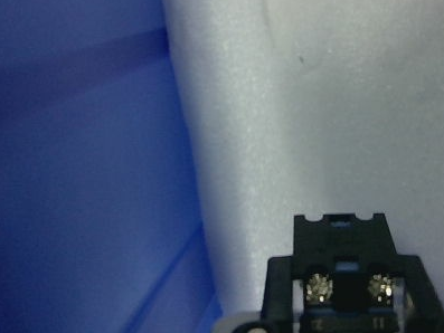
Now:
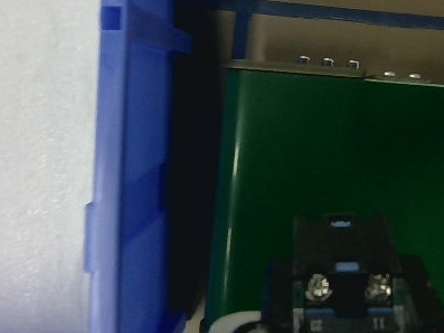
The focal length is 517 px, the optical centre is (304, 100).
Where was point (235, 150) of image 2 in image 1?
out of view
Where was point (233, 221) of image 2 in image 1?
out of view
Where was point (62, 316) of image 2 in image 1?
out of view
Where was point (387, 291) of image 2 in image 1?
moved
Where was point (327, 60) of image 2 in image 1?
out of view
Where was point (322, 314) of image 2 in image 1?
moved
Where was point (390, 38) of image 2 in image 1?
out of view
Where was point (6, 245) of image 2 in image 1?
out of view
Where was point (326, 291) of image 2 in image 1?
moved
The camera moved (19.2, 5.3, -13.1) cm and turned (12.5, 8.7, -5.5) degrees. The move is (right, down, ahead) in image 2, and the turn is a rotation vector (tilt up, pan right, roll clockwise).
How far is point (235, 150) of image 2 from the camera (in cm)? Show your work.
In image 1: out of view, so can't triangulate
Depth ~ 27.7 cm
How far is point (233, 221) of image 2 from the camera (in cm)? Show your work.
In image 1: out of view, so can't triangulate
Depth ~ 27.8 cm
